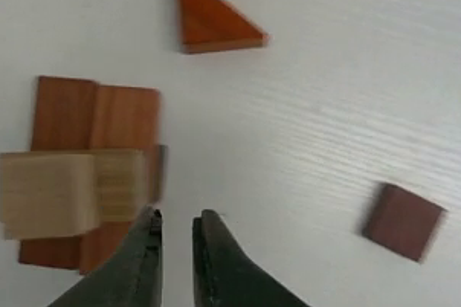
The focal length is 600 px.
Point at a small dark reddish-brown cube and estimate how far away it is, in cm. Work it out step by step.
Position in the image: (402, 222)
Edges: (375, 208), (431, 235)
Size in pixels = sqrt((431 - 375)^2 + (235 - 208)^2) = 62 px
Real size: about 2.9 cm
Depth = focal length * real size / size in pixels = 600 * 2.9 / 62 = 28.1 cm
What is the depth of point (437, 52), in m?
0.30
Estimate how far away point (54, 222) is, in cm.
24.5
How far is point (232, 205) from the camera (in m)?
0.31
